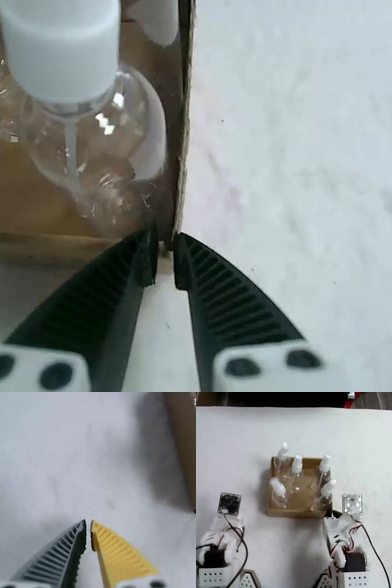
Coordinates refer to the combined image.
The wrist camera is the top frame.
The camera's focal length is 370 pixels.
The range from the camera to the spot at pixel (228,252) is 16.8 centimeters.
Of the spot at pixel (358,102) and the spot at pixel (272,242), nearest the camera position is the spot at pixel (272,242).
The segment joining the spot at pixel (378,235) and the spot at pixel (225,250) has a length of 7.0 centimeters.
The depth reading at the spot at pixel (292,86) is 19.7 centimeters.
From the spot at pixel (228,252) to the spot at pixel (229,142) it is 5.6 centimeters.
